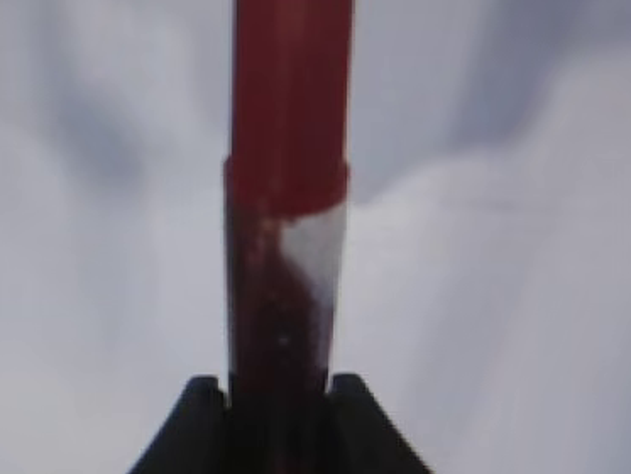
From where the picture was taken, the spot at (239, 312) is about 102 mm away.
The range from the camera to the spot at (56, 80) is 161 mm.
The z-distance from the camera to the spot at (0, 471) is 208 mm.
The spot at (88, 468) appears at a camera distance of 204 mm.
